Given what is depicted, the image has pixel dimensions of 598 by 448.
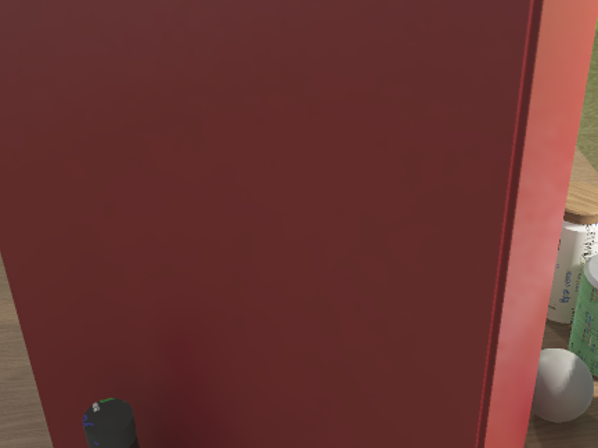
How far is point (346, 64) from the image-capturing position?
356mm

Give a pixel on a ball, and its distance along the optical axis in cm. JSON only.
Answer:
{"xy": [561, 386], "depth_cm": 75.7}

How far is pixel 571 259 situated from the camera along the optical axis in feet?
2.79

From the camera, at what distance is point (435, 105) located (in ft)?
1.14

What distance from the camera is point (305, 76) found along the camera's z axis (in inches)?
14.49

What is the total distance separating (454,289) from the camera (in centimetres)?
39.8

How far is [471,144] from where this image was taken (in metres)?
0.35

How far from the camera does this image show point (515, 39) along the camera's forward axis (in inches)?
12.53
